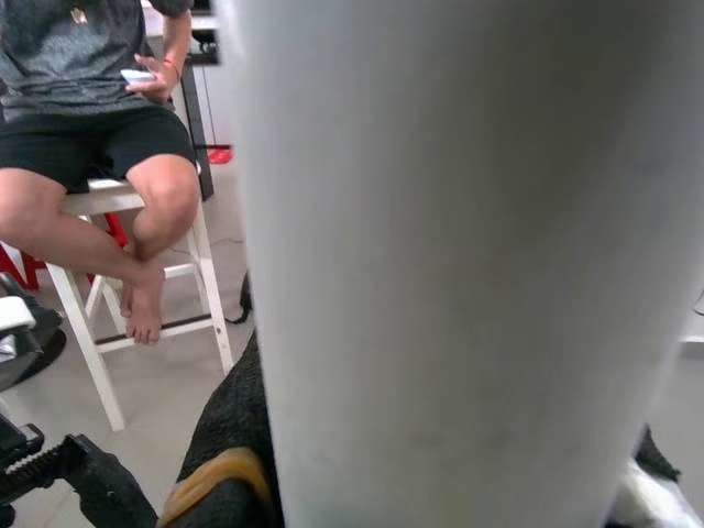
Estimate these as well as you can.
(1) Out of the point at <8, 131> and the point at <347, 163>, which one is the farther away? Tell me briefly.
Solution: The point at <8, 131>, by depth.
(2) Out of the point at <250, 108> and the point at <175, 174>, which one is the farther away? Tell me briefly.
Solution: The point at <175, 174>, by depth.
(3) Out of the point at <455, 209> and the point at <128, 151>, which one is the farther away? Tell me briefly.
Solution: The point at <128, 151>, by depth.
